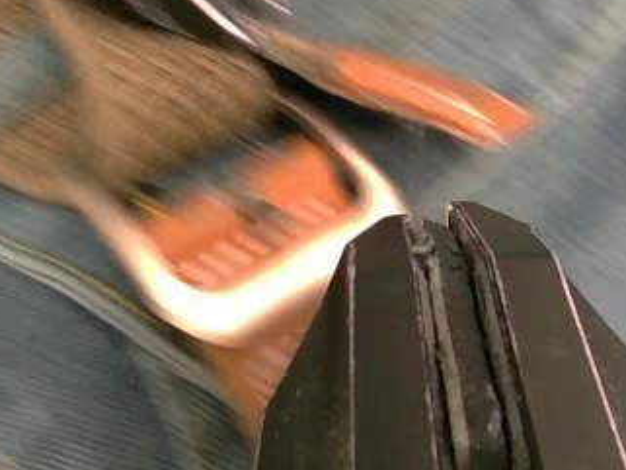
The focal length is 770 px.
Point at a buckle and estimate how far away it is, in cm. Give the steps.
Position in the image: (231, 266)
Opposite edges: (137, 288), (343, 137)
Size in pixels = √((343 - 137)² + (288 - 137)²) = 255 px
Real size ≈ 3.5 cm
Distance = focal length × real size / size in pixels = 770 × 3.5 / 255 = 10.6 cm
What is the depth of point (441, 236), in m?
0.08
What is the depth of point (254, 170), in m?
0.11
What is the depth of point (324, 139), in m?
0.11
